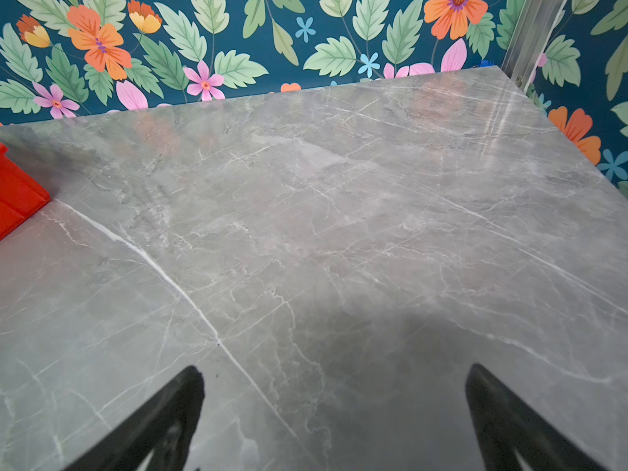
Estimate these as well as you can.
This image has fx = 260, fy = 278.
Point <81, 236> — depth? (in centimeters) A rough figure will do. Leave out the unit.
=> 26
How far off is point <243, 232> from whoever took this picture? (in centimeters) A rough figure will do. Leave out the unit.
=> 24
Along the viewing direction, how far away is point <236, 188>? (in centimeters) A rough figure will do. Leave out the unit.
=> 28
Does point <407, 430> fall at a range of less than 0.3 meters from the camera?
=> yes
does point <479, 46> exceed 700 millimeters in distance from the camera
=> no
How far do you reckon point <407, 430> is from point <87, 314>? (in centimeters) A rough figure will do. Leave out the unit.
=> 23
